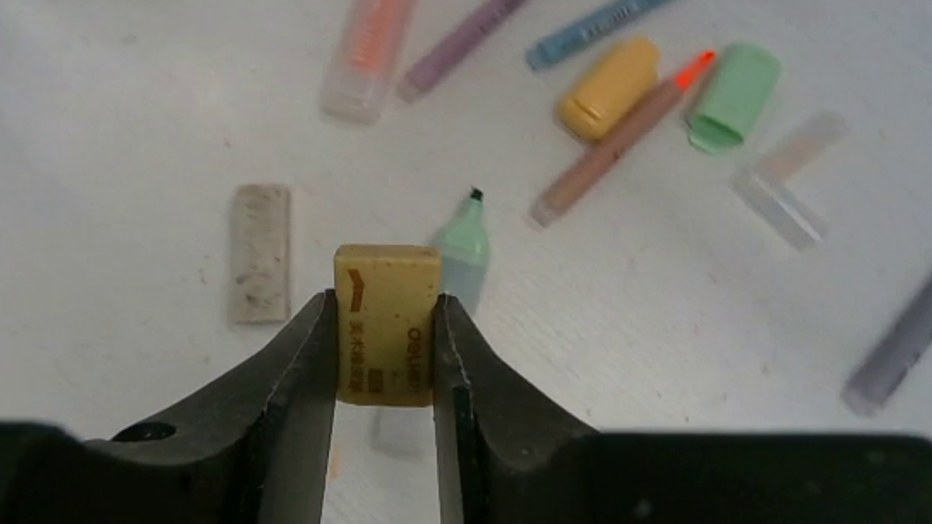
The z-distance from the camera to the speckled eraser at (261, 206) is 26.3 cm.
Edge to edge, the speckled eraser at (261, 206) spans 2.1 cm.
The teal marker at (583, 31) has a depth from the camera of 28.3 cm.
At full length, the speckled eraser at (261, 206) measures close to 5.4 cm.
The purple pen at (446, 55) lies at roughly 28.0 cm from the camera.
